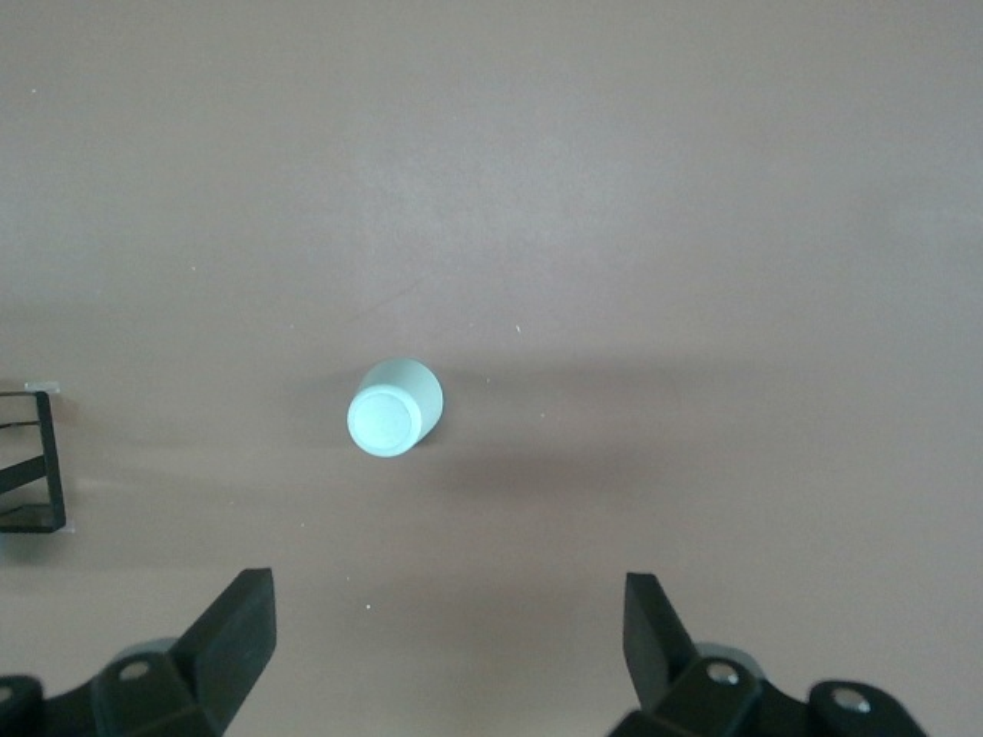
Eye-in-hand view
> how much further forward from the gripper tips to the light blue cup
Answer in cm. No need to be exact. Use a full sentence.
The approach depth from the fingertips to the light blue cup is about 28 cm.
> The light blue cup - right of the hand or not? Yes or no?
No
